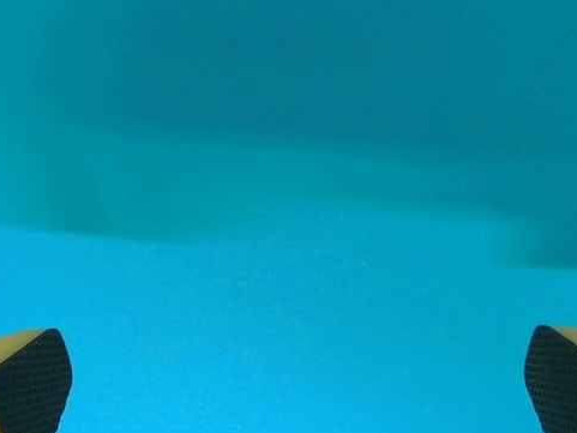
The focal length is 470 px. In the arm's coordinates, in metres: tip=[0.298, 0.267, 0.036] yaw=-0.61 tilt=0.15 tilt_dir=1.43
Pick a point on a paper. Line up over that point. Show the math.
Paper: pixel (295, 185)
Where the gripper would land: (303, 284)
Offset right in the image ≈ -0.002 m
Offset up in the image ≈ 0.027 m
Image right, in the arm's axes = (cos(yaw), sin(yaw)) = (cos(-0.61), sin(-0.61)) = (0.820, -0.573)
Image up, in the arm's axes = (-sin(yaw), cos(yaw)) = (0.573, 0.820)
Move = offset right × image right + offset up × image up = -0.002 × (0.820, -0.573) + 0.027 × (0.573, 0.820) = (0.014, 0.023) m
New position = tip + move = (0.298, 0.267) + (0.014, 0.023) = (0.312, 0.290) m
Length of the move = √(0.014² + 0.023²) = 0.027 m
Lined up before moving (within 0.02 m)? 0.027 ≥ 0.02, so no
